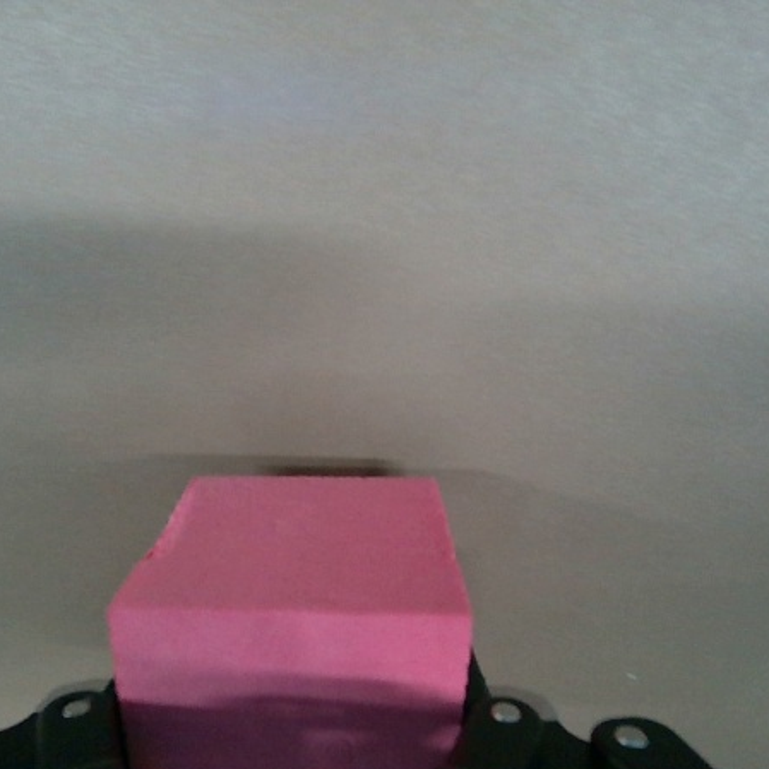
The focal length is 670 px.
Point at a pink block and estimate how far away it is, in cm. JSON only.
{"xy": [290, 629], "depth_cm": 11.6}
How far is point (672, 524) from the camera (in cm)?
18.3
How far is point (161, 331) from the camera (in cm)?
17.3
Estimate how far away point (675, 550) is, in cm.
18.5
